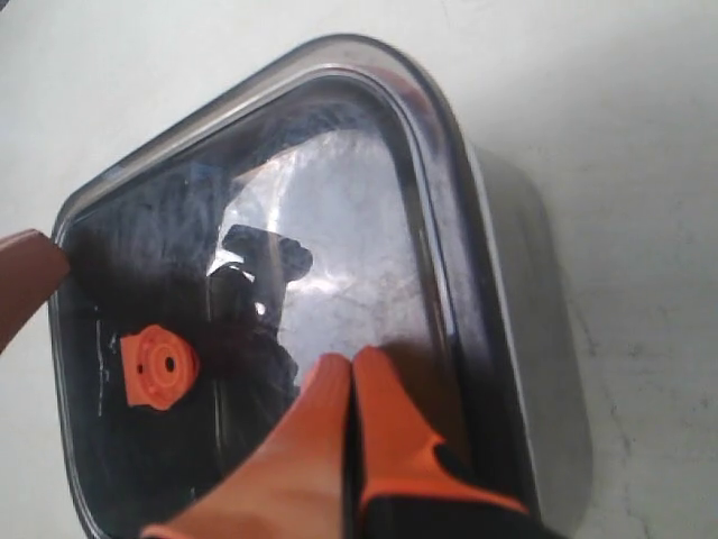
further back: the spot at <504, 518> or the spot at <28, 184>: The spot at <28, 184>.
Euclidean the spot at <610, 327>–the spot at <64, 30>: 18.7 inches.
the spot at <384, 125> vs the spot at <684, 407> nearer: The spot at <384, 125>.
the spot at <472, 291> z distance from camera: 4.4 inches.
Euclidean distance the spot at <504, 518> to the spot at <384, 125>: 3.4 inches.
